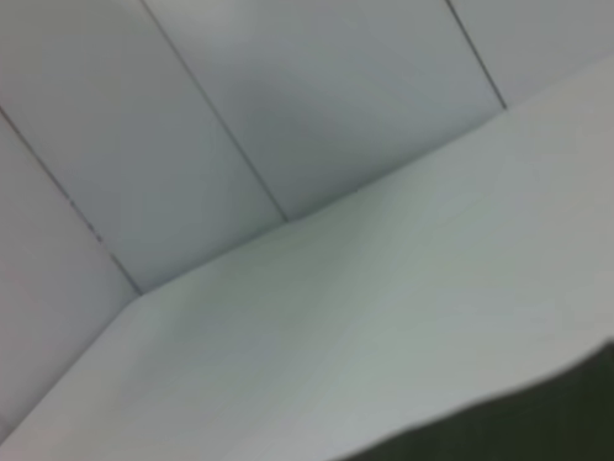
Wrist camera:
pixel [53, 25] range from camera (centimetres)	123.3
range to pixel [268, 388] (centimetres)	71.7
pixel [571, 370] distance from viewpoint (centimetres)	47.2
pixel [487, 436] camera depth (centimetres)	46.0
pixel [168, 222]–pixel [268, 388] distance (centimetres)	69.1
